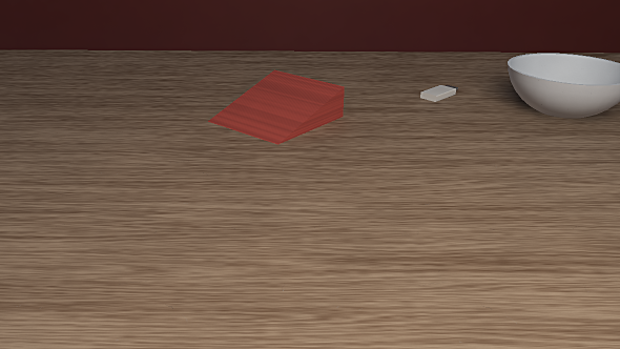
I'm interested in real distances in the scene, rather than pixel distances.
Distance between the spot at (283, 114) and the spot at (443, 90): 19.8cm
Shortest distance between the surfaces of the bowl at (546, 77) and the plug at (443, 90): 5.8cm
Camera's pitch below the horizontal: 25°
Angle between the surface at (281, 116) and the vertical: 73°
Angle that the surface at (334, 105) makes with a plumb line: 0°
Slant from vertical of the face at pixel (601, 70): 21°
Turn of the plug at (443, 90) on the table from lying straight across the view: 46°
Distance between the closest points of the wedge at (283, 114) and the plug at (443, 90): 10.9cm
